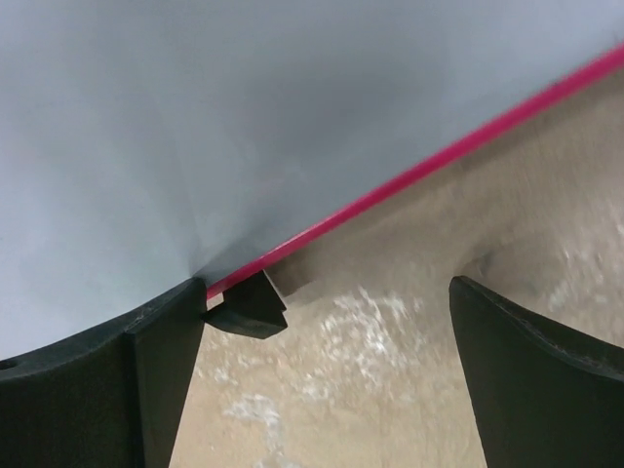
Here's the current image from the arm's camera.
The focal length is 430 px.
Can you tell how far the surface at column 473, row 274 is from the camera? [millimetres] 147 millimeters
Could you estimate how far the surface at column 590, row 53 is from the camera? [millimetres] 108 millimeters
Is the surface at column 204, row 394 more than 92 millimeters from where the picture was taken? yes
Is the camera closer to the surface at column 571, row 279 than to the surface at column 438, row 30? no
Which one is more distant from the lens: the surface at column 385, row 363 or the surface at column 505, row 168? the surface at column 385, row 363
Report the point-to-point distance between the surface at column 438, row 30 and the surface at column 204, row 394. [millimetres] 192 millimeters
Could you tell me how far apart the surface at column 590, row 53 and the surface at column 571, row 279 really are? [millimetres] 70 millimeters
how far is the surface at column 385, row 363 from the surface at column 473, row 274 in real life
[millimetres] 54 millimeters
